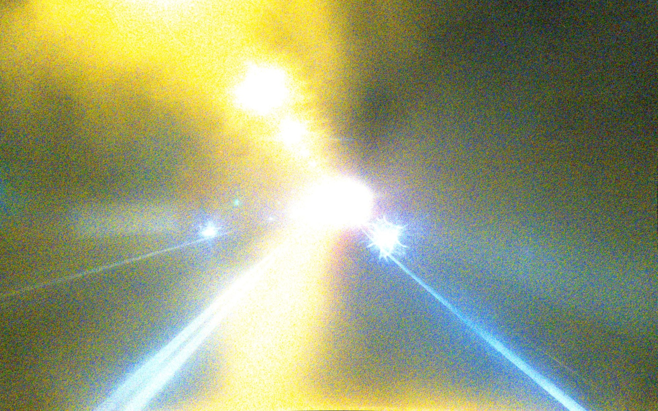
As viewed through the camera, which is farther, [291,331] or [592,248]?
[592,248]

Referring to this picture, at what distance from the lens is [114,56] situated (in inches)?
520

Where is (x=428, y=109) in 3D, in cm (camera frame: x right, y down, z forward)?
(299, -279, 1755)

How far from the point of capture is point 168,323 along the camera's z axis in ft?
21.9

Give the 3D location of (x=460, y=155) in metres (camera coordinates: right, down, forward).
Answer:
(3.48, -1.23, 15.36)

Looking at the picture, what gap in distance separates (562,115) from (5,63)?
43.3ft

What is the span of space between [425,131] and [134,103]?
1056 cm

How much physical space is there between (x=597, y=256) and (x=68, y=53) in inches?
484

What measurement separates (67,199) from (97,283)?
11.0 m

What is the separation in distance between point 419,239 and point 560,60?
44.4 feet

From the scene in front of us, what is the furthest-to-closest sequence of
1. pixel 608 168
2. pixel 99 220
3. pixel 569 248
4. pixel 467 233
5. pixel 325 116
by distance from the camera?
pixel 325 116 → pixel 99 220 → pixel 467 233 → pixel 569 248 → pixel 608 168

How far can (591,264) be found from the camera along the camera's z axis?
7.52 m

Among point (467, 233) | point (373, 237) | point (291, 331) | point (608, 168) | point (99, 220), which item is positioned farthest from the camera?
point (373, 237)

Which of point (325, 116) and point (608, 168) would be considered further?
point (325, 116)

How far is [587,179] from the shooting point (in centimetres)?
778

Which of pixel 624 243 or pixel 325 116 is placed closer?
pixel 624 243

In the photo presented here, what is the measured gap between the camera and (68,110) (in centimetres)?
1874

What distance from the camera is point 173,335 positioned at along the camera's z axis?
20.6 feet

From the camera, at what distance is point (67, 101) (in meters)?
18.3

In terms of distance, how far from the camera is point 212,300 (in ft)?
26.6

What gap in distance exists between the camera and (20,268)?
12376 millimetres

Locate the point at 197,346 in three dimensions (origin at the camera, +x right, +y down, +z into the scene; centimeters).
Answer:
(-151, 152, 611)

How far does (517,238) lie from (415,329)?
4.54 meters
